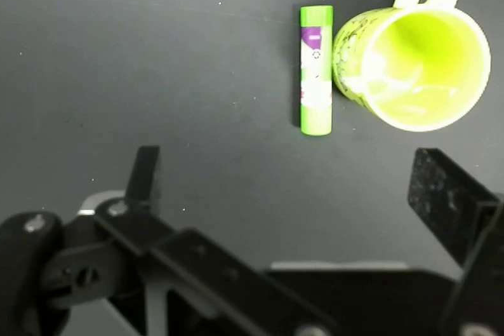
From the image, the width of the marker seen at (316,14) is estimated at 2.5cm.
The span of the marker seen at (316,14) along its longest direction is 10.9cm.
In this image, the depth of the marker seen at (316,14) is roughly 38.1cm.
